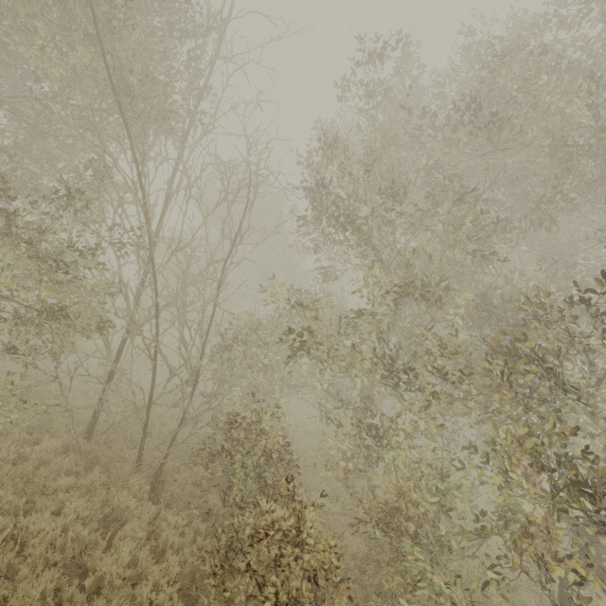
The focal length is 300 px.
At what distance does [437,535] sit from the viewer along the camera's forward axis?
5.65 meters

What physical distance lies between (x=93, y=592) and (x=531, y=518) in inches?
263

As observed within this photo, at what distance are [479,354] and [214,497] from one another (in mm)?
7745

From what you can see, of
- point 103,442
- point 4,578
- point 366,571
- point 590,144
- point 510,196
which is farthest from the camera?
point 510,196

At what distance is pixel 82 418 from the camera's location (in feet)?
27.7

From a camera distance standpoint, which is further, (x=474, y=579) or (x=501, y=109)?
(x=501, y=109)

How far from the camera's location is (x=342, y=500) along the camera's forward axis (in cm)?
955

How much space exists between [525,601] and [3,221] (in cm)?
1532

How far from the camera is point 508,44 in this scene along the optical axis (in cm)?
791

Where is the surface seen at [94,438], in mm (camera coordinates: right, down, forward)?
(-5087, 3311, 7383)

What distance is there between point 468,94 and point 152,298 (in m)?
10.1

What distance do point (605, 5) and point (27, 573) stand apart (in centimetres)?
1495

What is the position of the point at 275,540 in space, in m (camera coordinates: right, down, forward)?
(-0.40, 3.38, 4.31)

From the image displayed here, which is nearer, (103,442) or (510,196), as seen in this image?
(103,442)

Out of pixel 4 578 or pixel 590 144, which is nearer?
pixel 4 578

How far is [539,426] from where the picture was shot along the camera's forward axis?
3754 mm

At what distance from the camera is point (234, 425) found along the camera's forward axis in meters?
6.66

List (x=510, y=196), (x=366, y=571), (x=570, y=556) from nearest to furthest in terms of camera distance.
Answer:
(x=570, y=556) → (x=366, y=571) → (x=510, y=196)

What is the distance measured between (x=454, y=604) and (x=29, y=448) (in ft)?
29.8

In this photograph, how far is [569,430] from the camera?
3818mm

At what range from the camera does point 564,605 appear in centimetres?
650

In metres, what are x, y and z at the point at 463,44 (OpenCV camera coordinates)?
(5.43, -8.74, 10.26)

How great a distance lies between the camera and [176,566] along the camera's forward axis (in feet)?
16.7
